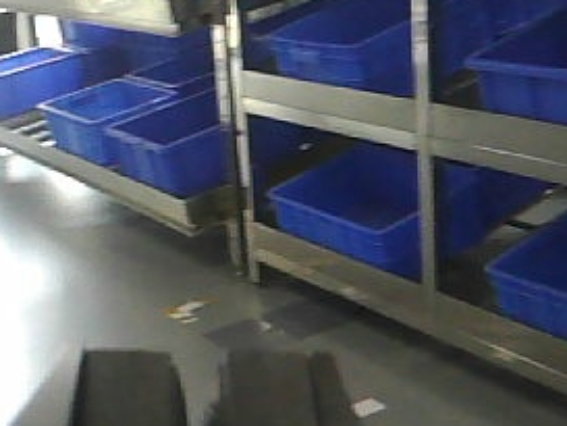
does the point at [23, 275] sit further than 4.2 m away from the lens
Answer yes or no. No
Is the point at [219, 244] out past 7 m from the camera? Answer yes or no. No
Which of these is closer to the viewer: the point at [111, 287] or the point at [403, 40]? The point at [403, 40]
